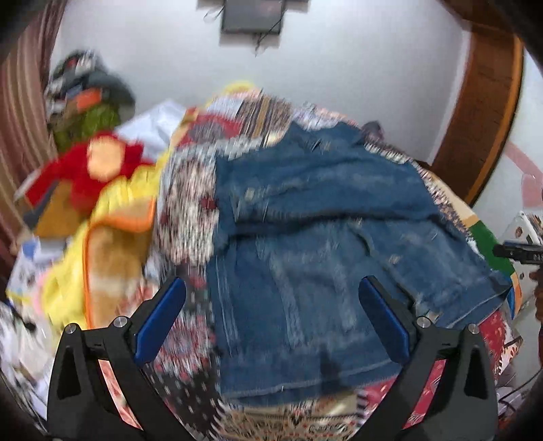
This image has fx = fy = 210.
How far is the spot at (294, 183) from me, looking through this camera?
Depth: 0.357 m.
Compare the depth of the spot at (310, 364) and the spot at (168, 233); which is closer to the camera?
The spot at (310, 364).
From this vantage point, how far off is the spot at (327, 67)?
It's about 1.237 m away.
If you measured from the camera, how much farther would the spot at (237, 214) be than the spot at (393, 290)?
My estimate is 0.117 m.
Is the spot at (425, 256) at less than 0.1 m from the camera?
No.
